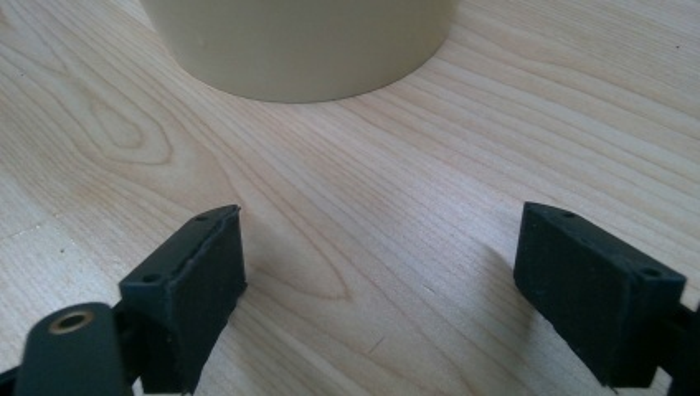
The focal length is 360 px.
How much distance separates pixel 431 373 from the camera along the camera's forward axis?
9.0 cm

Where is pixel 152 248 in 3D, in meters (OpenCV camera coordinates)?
(-0.058, 0.015, 0.106)

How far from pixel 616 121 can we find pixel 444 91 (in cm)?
6.2

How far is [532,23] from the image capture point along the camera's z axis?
15.6cm

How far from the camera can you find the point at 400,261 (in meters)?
0.10

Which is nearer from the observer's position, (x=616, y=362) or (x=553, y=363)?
(x=616, y=362)

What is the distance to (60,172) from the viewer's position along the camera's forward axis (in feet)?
0.39

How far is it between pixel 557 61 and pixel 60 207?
18.8 cm

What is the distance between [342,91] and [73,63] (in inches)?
4.42

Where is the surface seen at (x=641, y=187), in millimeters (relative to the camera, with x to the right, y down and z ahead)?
(95, -3, 116)

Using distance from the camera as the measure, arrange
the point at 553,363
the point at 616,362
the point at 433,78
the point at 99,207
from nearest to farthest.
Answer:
the point at 616,362 → the point at 553,363 → the point at 99,207 → the point at 433,78

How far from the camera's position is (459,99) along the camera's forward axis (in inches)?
5.30

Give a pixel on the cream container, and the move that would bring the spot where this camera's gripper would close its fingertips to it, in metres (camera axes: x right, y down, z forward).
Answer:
(297, 42), offset (-0.025, -0.054, -0.003)

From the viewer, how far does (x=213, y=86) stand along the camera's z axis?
0.14 meters

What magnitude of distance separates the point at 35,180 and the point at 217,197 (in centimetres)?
6.2

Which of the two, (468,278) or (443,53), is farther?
(443,53)

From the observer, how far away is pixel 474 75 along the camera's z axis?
0.14 meters

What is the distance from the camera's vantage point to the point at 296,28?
0.11 m
